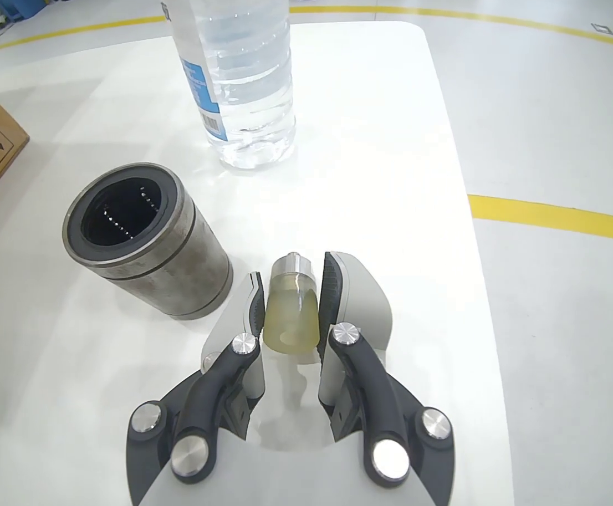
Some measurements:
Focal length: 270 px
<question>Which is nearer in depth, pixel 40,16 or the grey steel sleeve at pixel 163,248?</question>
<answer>grey steel sleeve at pixel 163,248</answer>
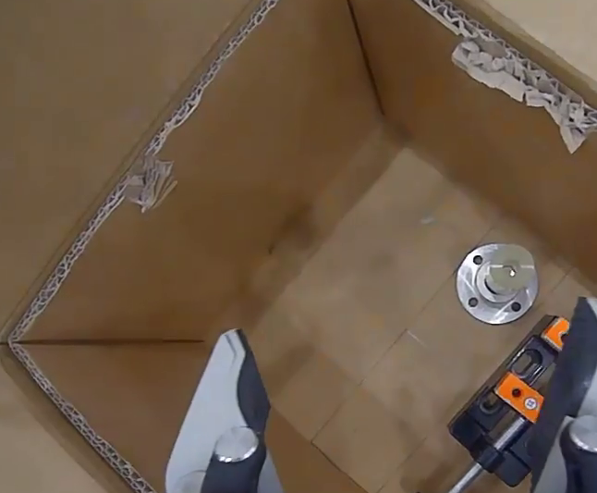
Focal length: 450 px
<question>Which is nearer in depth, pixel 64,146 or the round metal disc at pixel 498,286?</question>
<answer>pixel 64,146</answer>
